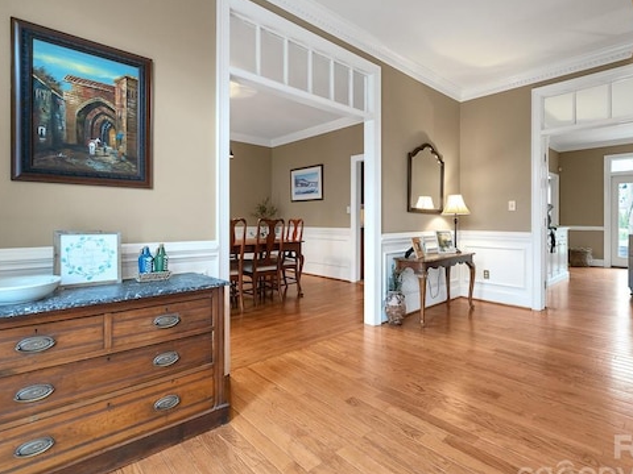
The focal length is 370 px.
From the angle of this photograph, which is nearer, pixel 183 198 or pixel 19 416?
pixel 19 416

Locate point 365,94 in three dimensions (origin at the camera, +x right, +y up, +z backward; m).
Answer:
(0.49, 1.39, -3.51)

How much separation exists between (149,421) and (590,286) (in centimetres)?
630

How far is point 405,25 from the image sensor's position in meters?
3.18

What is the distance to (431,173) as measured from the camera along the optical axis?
4.24 metres

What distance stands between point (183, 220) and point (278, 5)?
1764 mm

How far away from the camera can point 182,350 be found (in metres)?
1.79

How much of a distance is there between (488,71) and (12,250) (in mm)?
4551

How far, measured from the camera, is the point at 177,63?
2.19 m

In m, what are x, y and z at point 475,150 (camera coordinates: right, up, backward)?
(2.04, 1.11, -4.59)

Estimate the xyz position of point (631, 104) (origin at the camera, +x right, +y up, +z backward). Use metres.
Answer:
(3.12, 1.31, -3.49)

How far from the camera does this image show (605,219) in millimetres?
7825

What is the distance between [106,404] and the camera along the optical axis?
1584mm

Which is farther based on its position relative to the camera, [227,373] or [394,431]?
[227,373]

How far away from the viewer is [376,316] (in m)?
3.59

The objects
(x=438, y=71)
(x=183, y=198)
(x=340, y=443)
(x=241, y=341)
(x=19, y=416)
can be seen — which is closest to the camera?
(x=19, y=416)

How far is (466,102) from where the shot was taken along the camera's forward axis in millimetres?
4652

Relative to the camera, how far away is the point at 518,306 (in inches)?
164

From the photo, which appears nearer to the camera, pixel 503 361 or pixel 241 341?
pixel 503 361

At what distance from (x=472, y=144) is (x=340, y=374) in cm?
352

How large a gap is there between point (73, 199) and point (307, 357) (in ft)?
6.07

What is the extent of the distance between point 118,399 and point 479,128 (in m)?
4.63

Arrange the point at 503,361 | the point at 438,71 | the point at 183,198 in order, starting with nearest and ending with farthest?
the point at 183,198 → the point at 503,361 → the point at 438,71
